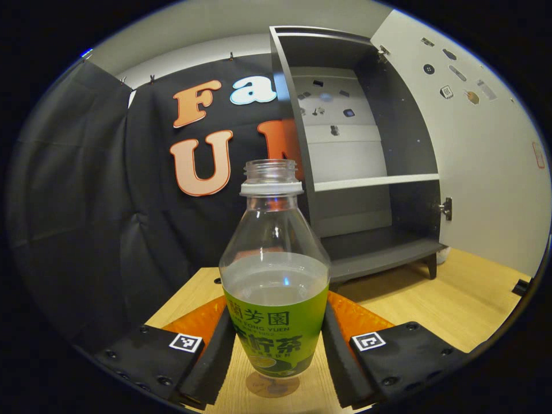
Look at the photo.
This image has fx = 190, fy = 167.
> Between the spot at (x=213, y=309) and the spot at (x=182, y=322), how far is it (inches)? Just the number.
1.1
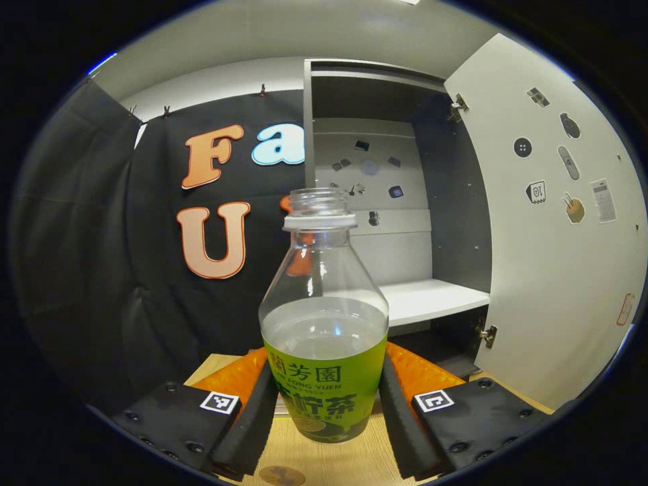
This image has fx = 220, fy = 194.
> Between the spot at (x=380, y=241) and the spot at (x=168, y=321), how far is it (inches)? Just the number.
36.6
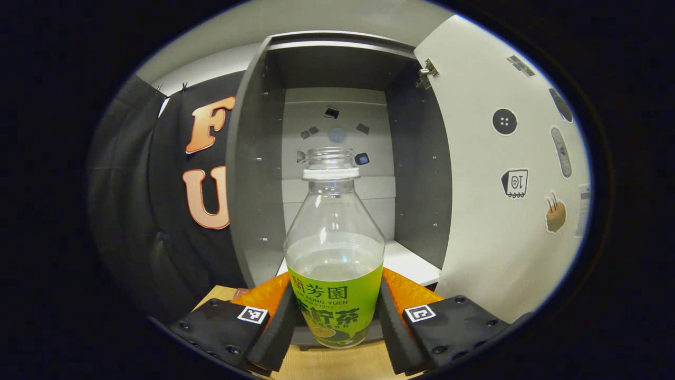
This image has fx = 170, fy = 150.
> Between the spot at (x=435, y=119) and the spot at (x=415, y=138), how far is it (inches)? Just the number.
3.9
